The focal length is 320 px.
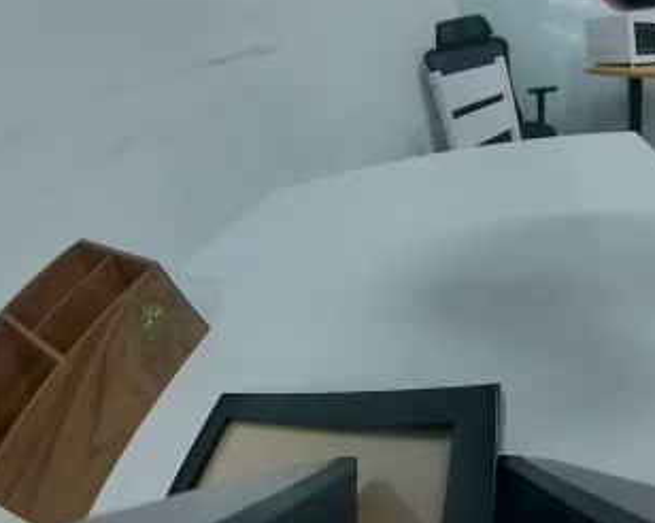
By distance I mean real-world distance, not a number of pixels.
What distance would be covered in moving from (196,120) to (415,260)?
0.69 metres

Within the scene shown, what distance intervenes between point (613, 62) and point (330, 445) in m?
1.96

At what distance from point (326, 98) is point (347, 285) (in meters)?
1.06

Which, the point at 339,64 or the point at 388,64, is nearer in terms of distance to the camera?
the point at 339,64

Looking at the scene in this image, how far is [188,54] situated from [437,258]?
787 millimetres

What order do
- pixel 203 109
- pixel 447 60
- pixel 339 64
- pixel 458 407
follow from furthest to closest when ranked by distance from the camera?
1. pixel 447 60
2. pixel 339 64
3. pixel 203 109
4. pixel 458 407

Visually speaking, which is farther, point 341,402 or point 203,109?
point 203,109

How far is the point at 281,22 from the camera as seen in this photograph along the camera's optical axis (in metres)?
0.95

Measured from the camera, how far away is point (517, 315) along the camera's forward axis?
0.496ft

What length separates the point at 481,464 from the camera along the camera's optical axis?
0.08 meters

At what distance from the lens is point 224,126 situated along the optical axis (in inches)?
31.10

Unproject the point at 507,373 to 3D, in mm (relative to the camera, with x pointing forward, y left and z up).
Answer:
(127, -82, -52)

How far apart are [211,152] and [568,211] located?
29.40 inches

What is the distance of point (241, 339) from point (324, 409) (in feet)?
0.48

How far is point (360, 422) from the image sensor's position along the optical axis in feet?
0.37

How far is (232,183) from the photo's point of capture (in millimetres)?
805

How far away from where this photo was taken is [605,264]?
0.15 metres

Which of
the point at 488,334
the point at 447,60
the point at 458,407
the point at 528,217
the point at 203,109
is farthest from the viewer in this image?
the point at 447,60

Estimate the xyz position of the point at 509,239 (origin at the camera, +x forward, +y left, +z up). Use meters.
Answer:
(0.211, -0.132, 0.020)

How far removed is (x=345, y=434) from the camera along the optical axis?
0.372 ft

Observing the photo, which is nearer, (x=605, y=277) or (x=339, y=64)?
(x=605, y=277)

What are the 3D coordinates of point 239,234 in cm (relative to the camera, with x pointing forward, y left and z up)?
(49.2, 13.0, 4.0)

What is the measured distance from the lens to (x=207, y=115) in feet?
2.46
